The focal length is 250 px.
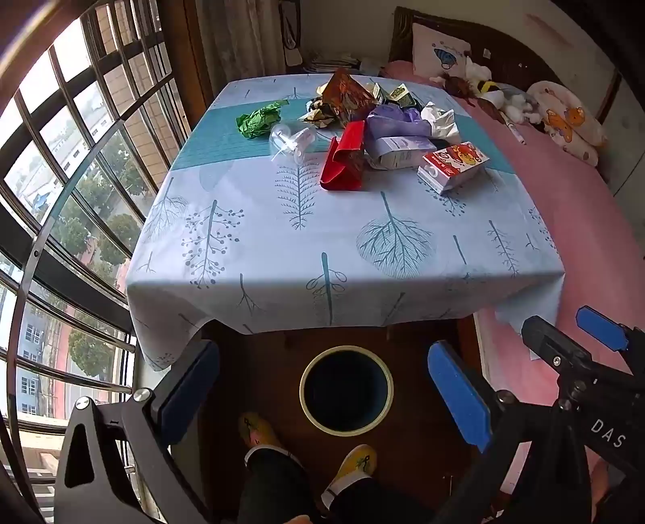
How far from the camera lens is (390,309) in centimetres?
32.1

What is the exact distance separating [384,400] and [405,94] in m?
0.732

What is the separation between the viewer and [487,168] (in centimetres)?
36.1

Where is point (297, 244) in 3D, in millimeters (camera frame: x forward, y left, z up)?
(272, 27, 31)

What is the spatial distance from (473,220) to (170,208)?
432 millimetres

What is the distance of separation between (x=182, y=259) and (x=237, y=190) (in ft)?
0.396

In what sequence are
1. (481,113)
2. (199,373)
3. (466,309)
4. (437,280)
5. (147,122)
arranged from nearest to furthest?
(199,373), (437,280), (466,309), (147,122), (481,113)

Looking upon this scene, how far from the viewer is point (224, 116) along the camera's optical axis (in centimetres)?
42.2

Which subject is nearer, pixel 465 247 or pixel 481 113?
pixel 465 247

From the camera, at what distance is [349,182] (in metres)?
0.305

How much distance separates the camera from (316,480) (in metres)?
0.636

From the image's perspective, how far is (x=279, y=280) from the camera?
25.4 centimetres

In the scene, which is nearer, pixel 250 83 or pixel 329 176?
pixel 329 176

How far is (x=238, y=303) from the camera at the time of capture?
0.276 m

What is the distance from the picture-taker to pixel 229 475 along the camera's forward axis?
62.7cm

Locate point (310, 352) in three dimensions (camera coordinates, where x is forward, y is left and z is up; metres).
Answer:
(0.852, 0.041, -0.287)

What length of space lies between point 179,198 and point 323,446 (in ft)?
2.735
